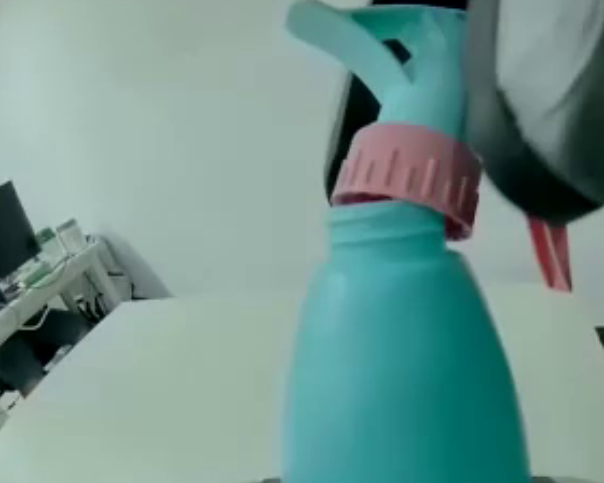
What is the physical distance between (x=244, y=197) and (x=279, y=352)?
3.277 ft

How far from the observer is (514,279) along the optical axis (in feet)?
3.271

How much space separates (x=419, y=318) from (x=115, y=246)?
193.9 centimetres

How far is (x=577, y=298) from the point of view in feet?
0.914

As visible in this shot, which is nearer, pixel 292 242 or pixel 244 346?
pixel 244 346

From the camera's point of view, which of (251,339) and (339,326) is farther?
(251,339)

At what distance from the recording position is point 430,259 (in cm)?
7.5

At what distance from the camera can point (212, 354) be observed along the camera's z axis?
15.74 inches

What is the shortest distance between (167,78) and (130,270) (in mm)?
995

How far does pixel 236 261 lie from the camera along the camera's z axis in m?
1.458

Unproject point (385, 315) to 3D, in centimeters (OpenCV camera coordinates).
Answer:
(1.8, 1.7, 7.1)

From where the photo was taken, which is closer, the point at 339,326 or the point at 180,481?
the point at 339,326

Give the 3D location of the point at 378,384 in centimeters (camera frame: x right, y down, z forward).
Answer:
(1.6, 3.2, 6.7)

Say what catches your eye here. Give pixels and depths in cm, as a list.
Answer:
- spray bottle (406, 451): 6.0 cm

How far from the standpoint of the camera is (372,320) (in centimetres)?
7.2

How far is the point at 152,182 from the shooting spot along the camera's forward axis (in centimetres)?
144.3

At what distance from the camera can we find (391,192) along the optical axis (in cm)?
7.9

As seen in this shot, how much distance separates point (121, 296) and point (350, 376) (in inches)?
75.36
